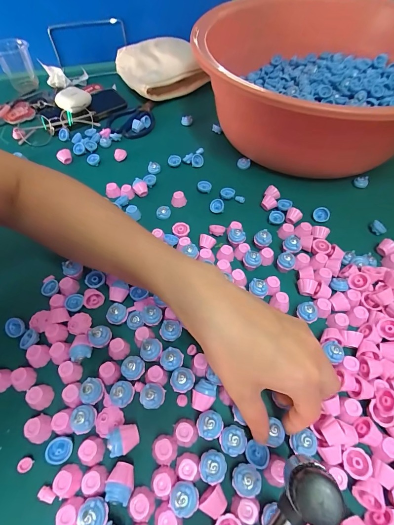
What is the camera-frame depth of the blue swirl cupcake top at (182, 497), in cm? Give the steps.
Opposite edges: (184, 481), (184, 518)
Real size parallel to the image plane ≈ 2.7 cm
Size in the image = 518 − 481 = 37 px
Focal length ≈ 280 px
Distance = focal length × real size ÷ size in the image = 280 × 2.7 ÷ 37 = 20.4 cm
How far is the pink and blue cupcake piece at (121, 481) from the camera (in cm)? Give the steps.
Opposite edges: (126, 462), (114, 504)
Real size parallel to the image plane ≈ 3.3 cm
Size in the image = √((126 − 114)² + (504 − 462)²) = 44 px
Distance = focal length × real size ÷ size in the image = 280 × 3.3 ÷ 44 = 21.0 cm
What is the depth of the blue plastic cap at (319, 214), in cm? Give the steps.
Opposite edges: (311, 215), (330, 215)
Real size parallel to the image plane ≈ 2.4 cm
Size in the image = 330 − 311 = 19 px
Distance = focal length × real size ÷ size in the image = 280 × 2.4 ÷ 19 = 35.4 cm
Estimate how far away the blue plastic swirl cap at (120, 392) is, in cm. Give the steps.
Opposite edges: (121, 380), (121, 408)
Real size parallel to the image plane ≈ 2.4 cm
Size in the image = 408 − 380 = 28 px
Distance = focal length × real size ÷ size in the image = 280 × 2.4 ÷ 28 = 24.0 cm
